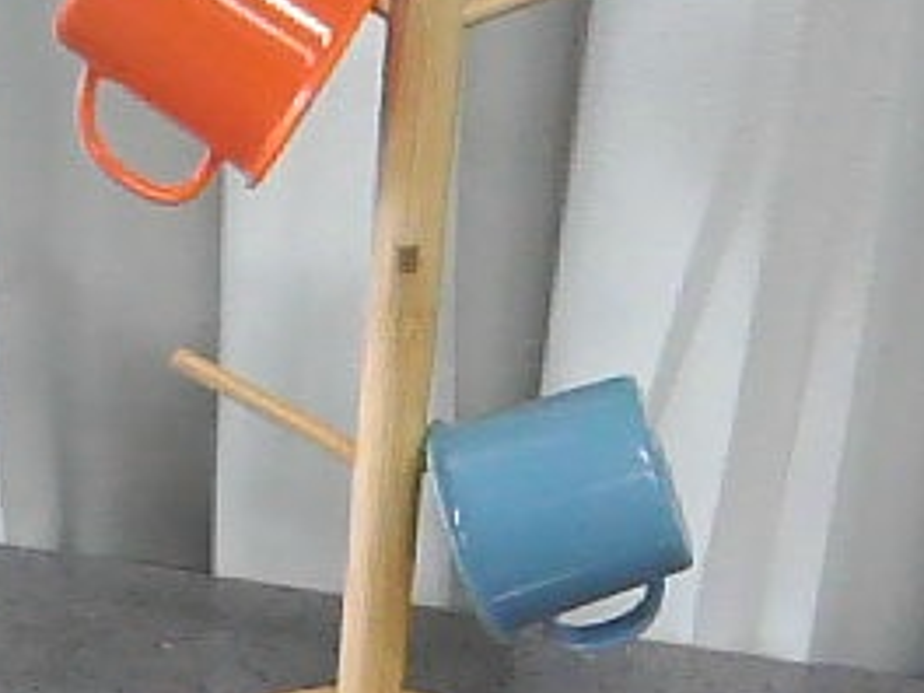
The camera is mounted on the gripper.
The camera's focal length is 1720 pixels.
If I'm looking through this camera, how far away is the cup at column 558, row 502? In millimeters, please.
525 mm
Does the cup at column 558, row 502 fit in 40 mm of space side to side?
no
